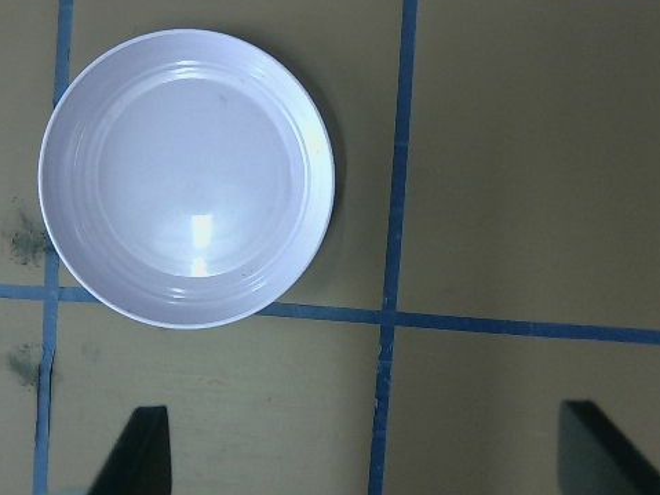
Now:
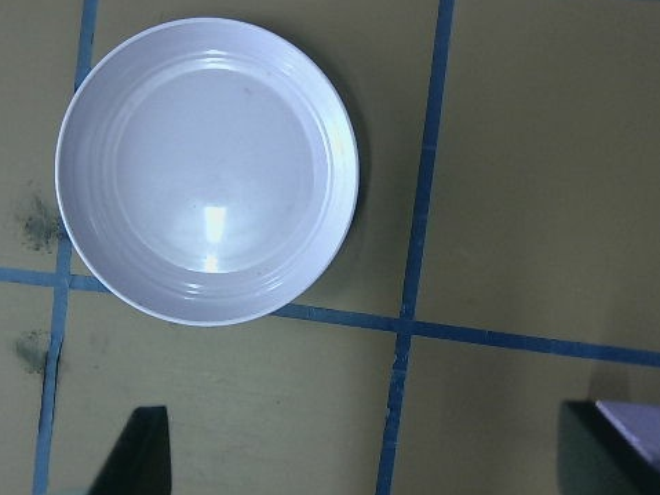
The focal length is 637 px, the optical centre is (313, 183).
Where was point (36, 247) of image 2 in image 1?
[24, 262]
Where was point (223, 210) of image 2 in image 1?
[206, 215]
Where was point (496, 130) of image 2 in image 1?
[465, 123]
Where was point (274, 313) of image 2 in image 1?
[260, 313]
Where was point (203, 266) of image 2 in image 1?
[189, 271]
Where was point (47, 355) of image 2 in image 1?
[40, 367]
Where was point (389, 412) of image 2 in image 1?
[377, 403]
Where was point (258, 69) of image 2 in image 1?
[232, 77]
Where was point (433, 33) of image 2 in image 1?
[399, 33]
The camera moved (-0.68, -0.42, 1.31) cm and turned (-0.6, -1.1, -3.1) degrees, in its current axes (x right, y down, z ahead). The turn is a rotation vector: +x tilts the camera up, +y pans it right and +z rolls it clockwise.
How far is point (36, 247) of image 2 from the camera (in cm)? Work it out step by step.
Match in image 1: (24, 262)
Lens distortion: small
Without the rotation = (24, 262) rotated by (0.6, 1.1, 3.1) degrees = (35, 239)
Shift in y = 239 − 247 = -8 px, too small to triangulate
Estimated depth ≈ 44.9 cm
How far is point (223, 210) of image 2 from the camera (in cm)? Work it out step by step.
Match in image 1: (206, 215)
Lens distortion: small
Without the rotation = (206, 215) rotated by (0.6, 1.1, 3.1) degrees = (217, 203)
Shift in y = 203 − 210 = -7 px, too small to triangulate
Estimated depth ≈ 43.6 cm
